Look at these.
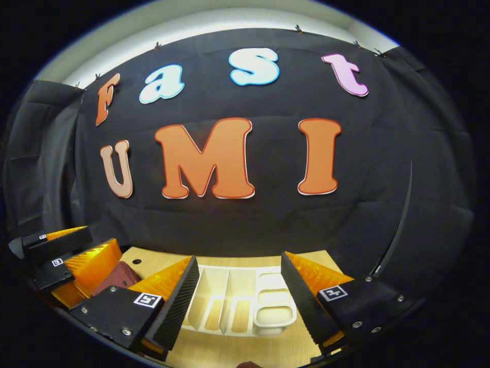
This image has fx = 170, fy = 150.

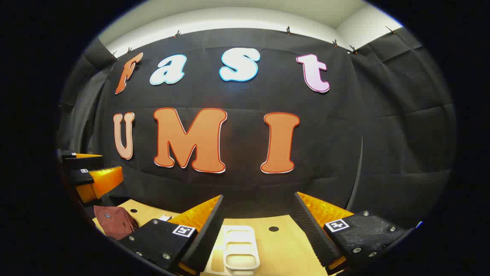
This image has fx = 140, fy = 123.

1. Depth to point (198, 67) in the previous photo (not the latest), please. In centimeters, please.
45.5 cm
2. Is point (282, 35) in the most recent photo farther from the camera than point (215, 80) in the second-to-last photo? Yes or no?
yes
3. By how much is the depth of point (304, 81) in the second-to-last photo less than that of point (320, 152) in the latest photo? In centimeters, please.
12.5 cm
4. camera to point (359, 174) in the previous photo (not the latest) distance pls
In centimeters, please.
49.3 cm
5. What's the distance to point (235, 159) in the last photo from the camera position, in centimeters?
53.6 cm
